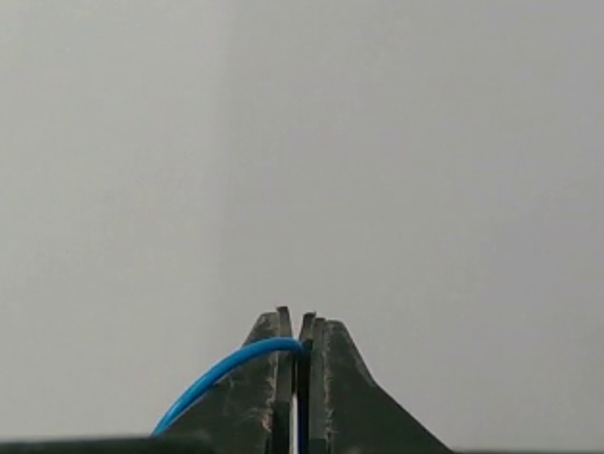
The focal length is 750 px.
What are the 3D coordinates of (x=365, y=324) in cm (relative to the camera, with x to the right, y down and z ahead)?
(2.9, 4.5, 34.7)

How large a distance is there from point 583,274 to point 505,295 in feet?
0.11

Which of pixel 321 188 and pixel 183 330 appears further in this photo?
pixel 183 330

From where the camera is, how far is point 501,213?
1.061 feet

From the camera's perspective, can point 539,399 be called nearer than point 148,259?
Yes

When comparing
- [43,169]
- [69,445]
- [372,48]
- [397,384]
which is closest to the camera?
[69,445]

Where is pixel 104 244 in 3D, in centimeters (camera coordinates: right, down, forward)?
(-9.7, 0.9, 37.3)

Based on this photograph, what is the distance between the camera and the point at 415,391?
0.35m

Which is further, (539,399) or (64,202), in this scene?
(64,202)

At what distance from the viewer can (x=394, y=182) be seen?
13.10 inches

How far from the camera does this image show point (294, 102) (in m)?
0.34

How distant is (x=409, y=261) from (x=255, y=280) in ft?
0.24

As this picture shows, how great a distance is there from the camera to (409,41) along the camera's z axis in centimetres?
32.2

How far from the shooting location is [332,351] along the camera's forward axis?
120mm

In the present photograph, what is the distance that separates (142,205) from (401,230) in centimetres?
12.5

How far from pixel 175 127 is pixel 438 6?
0.13m

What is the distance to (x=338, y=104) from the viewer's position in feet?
1.09

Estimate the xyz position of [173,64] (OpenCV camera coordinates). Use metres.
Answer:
(-0.059, -0.075, 0.350)

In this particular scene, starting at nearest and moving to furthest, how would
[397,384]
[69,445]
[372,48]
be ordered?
[69,445], [372,48], [397,384]

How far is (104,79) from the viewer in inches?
14.16

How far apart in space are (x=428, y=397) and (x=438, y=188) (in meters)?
0.10

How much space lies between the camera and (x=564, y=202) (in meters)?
0.32

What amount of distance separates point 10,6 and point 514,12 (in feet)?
0.77
